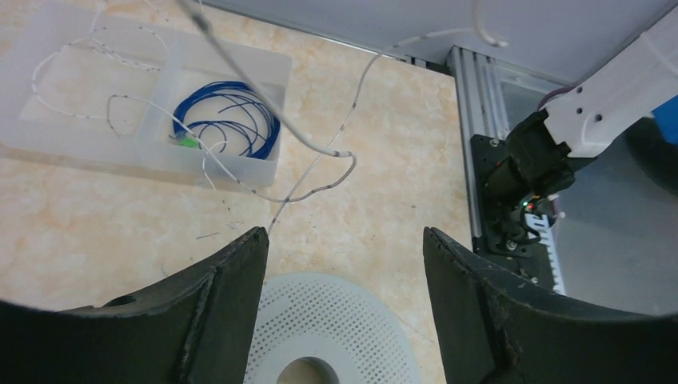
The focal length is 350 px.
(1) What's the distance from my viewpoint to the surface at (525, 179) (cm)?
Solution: Somewhere near 41.8 cm.
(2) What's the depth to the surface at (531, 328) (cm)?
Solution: It's 6.2 cm away.
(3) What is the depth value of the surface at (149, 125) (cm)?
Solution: The depth is 41.5 cm.
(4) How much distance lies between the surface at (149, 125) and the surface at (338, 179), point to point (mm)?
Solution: About 241 mm.
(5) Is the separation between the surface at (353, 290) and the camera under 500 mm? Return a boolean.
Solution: true
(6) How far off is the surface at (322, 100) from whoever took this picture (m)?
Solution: The surface at (322, 100) sits about 0.515 m away.
